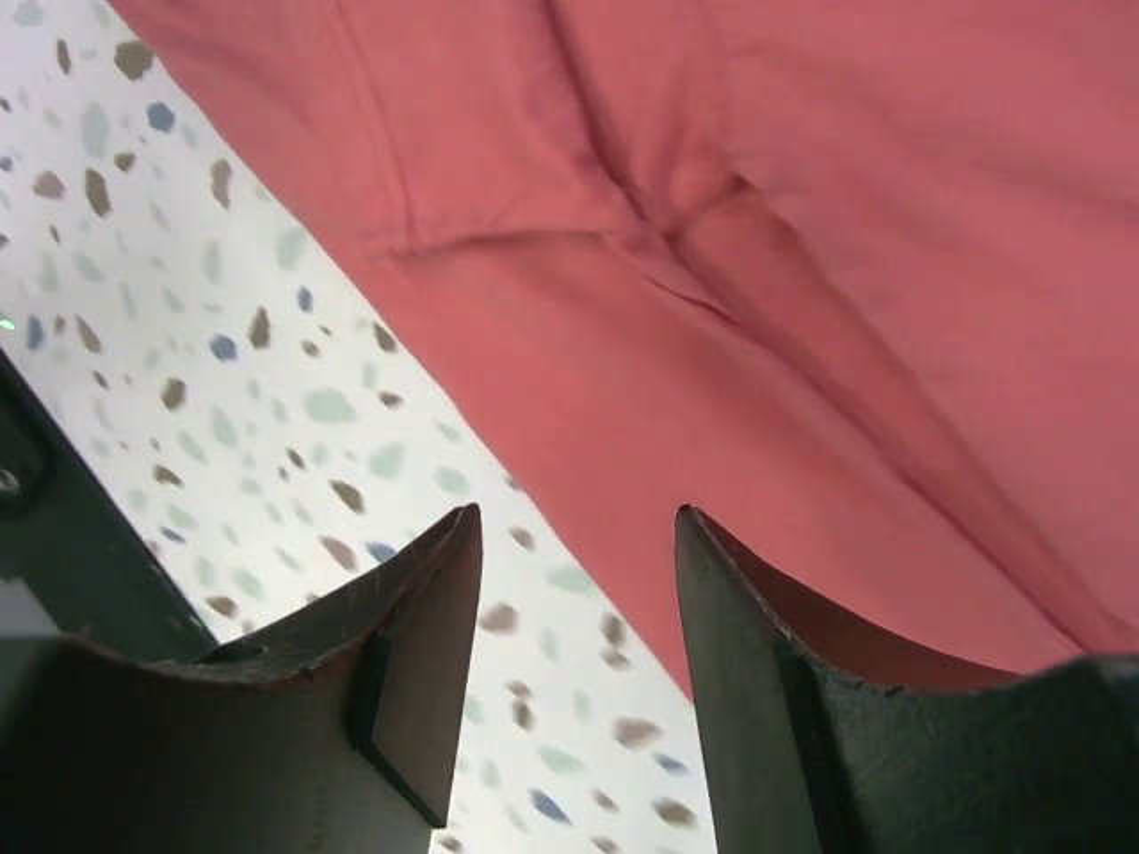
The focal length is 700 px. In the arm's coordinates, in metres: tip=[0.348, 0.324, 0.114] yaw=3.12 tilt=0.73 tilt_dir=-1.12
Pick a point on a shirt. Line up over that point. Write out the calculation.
Shirt: pixel (855, 233)
Spot straight below the gripper: (692, 423)
Error right in the picture ~ 0.048 m
Error up in the picture ~ 0.062 m
Picture right, in the arm's axes = (cos(yaw), sin(yaw)) = (cos(3.12), sin(3.12)) = (-1.000, 0.022)
Picture up, in the arm's axes = (-sin(yaw), cos(yaw)) = (-0.022, -1.000)
Move = error right * picture right + error up * picture up = 0.048 * (-1.000, 0.022) + 0.062 * (-0.022, -1.000) = (-0.049, -0.061) m
Target = tip + move = (0.348, 0.324) + (-0.049, -0.061) = (0.299, 0.263) m
Distance to move = sqrt((-0.049)**2 + (-0.061)**2) = 0.078 m
Already lined up (within 0.02 m)? 0.078 >= 0.02, so no
